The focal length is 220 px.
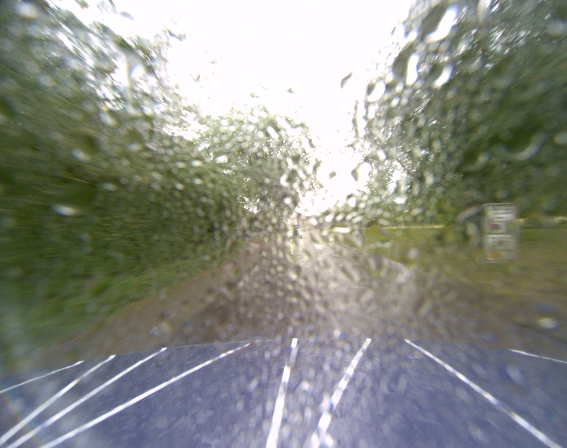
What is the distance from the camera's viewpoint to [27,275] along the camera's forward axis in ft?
10.6

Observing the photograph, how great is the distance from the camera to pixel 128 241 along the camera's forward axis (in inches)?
196

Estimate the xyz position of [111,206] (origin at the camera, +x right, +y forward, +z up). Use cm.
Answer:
(-331, 445, 33)

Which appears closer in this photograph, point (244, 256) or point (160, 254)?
point (160, 254)

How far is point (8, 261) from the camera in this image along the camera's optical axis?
313 centimetres

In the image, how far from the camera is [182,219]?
7.28 metres

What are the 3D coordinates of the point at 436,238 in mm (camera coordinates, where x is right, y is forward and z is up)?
(9461, 12851, -892)

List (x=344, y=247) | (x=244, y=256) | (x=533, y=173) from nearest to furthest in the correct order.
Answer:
1. (x=533, y=173)
2. (x=244, y=256)
3. (x=344, y=247)

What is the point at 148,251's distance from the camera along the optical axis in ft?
19.0

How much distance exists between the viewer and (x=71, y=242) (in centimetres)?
373

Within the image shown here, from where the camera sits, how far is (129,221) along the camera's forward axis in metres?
4.92

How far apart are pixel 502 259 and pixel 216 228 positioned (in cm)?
1021

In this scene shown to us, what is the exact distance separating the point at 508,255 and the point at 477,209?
2.69 meters

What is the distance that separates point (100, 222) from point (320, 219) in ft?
169

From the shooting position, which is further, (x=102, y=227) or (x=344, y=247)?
(x=344, y=247)

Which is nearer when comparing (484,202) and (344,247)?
(484,202)

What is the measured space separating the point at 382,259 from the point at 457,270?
3.81 m

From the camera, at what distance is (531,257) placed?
6.35 m

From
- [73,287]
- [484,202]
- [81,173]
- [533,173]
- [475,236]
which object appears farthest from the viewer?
[475,236]

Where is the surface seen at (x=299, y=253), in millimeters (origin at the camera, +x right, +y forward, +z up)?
(1115, 14269, -1944)

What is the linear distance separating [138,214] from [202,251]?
409 centimetres

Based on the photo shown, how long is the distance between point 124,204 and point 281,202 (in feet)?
112

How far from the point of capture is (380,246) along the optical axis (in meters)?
15.2
